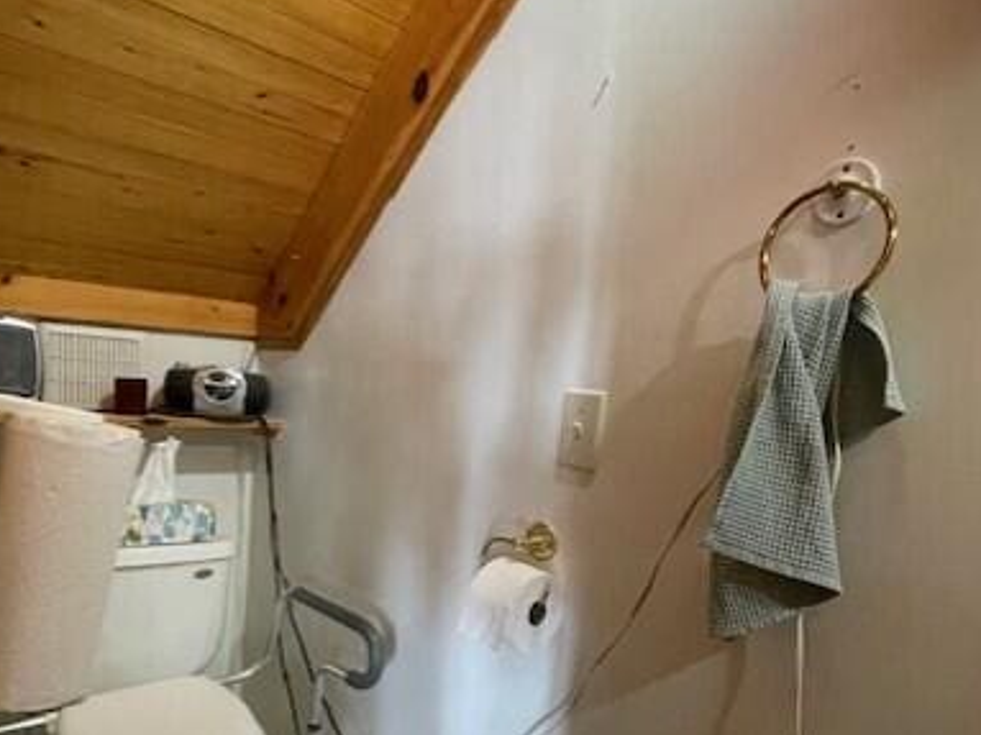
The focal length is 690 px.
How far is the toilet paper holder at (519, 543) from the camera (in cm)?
114.8
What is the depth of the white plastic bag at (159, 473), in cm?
168.8
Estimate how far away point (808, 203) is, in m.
0.788
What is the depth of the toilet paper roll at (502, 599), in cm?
109.4
